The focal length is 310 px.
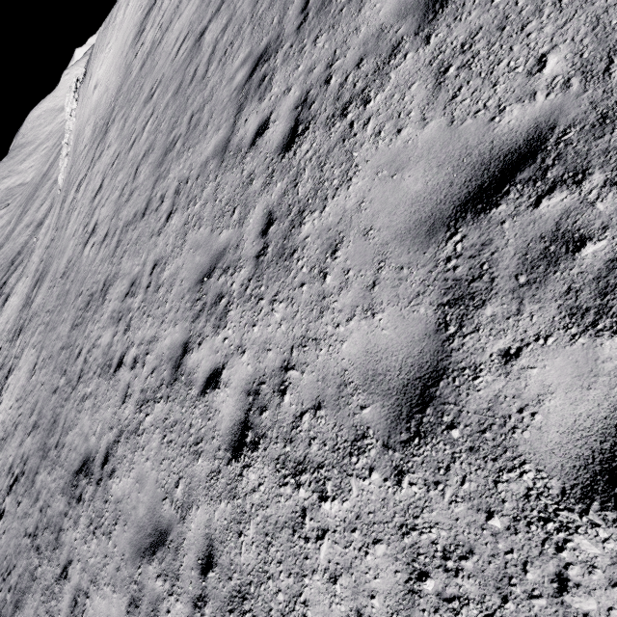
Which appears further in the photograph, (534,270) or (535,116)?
(535,116)

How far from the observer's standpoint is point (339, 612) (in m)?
2.34

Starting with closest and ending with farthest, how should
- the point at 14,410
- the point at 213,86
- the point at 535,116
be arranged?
1. the point at 535,116
2. the point at 213,86
3. the point at 14,410

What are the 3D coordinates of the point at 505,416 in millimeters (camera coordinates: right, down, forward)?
(1244, 685, 1947)

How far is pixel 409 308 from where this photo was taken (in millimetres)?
2576

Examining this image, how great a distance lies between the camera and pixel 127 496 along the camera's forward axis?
5207mm

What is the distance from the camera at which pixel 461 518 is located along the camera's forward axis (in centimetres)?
197

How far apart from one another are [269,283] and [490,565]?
325cm

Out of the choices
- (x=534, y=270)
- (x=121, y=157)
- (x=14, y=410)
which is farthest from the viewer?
(x=14, y=410)

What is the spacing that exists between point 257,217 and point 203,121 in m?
4.42

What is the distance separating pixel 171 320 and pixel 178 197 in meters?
3.16

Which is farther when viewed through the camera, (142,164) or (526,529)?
(142,164)

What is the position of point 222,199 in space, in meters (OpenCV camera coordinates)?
(-1.56, -1.98, 5.58)

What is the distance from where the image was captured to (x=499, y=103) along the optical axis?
249 centimetres

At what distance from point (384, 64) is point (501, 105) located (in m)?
1.73

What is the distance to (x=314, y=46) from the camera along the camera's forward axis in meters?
4.69

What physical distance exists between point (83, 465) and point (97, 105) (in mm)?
26096

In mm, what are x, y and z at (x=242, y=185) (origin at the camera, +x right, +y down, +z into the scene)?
(-1109, -2064, 5180)

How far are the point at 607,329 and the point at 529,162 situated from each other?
1272mm

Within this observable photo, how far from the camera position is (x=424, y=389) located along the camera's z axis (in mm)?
2326

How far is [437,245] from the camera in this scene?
2.55 metres

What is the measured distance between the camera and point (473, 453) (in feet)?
6.61
